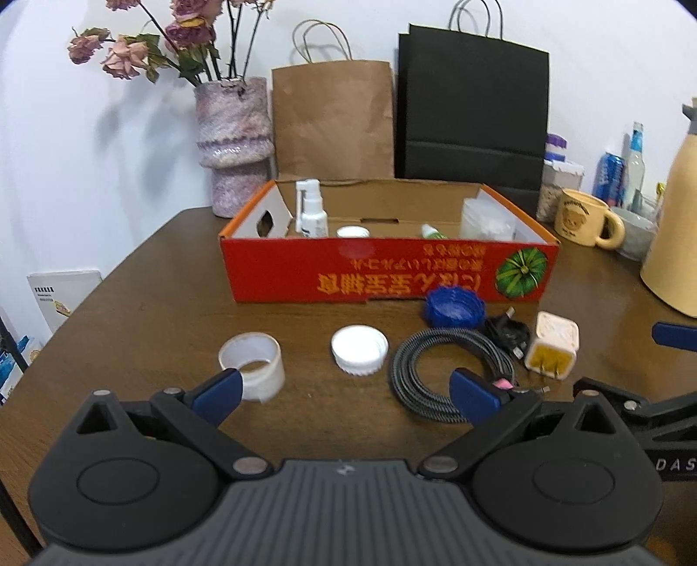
Prompt: Stitching this image onto the right end of a panorama, would the white charger plug sit nearer the stitch line than the far edge?
Response: no

Prompt: To put a marker next to the white spray bottle at (310, 213) on the side nearest the blue cap at (454, 307), should it go on the left or right of the white spray bottle at (310, 213) in the photo?
Response: right

Prompt: If the white cap at (360, 349) were put where the white spray bottle at (310, 213) is and the white spray bottle at (310, 213) where the white cap at (360, 349) is, would the white spray bottle at (310, 213) be moving away from the camera?
Response: no

Prompt: Turn the photo upside down with a half-turn. Is the white charger plug then to the right or left of the white cap at (360, 349)?
Response: left

Prompt: Because of the blue cap at (454, 307), which side of the frame is the safe lane, left or right?
Response: left

